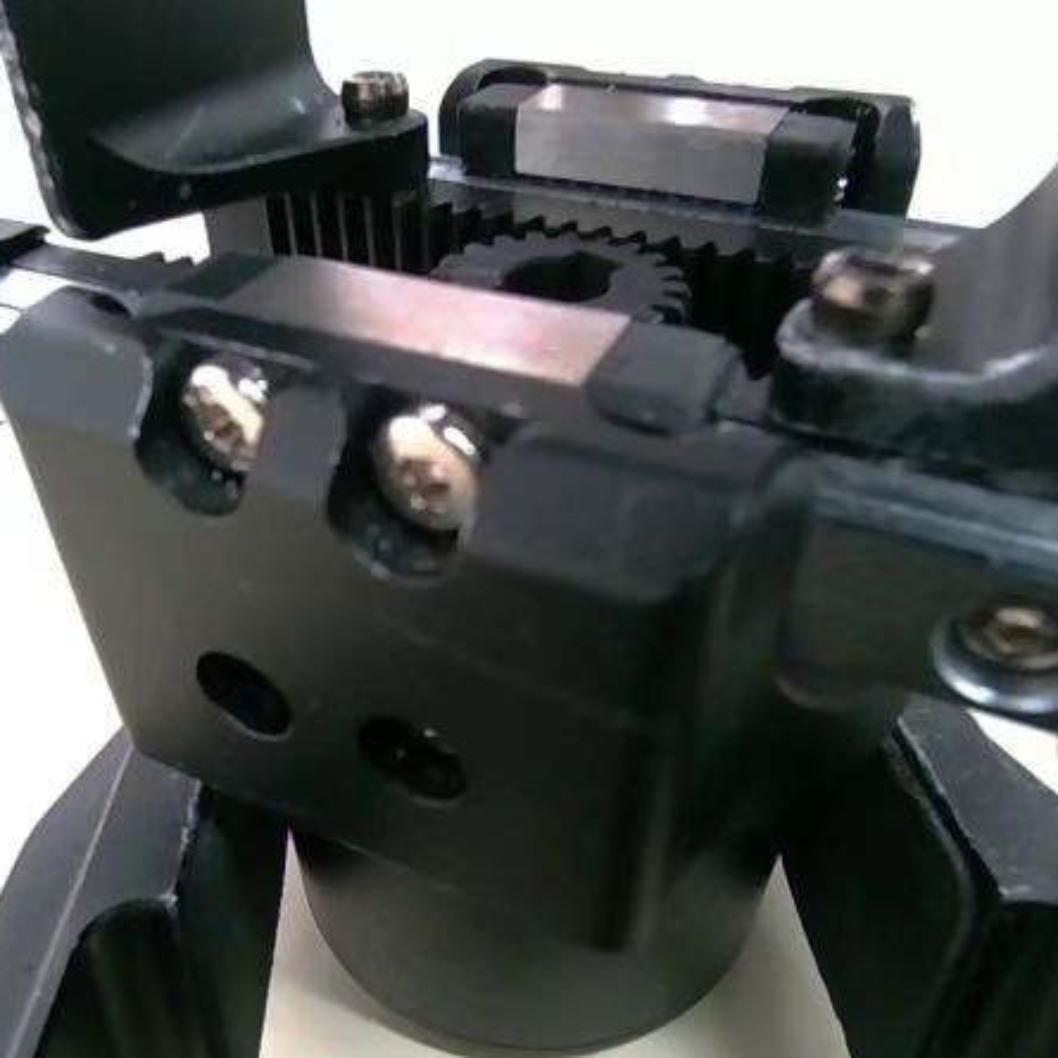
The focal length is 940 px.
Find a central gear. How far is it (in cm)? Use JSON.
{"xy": [614, 274], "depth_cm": 6.1}
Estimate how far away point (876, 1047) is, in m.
0.07
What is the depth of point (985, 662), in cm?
4.8
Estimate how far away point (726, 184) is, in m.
0.06
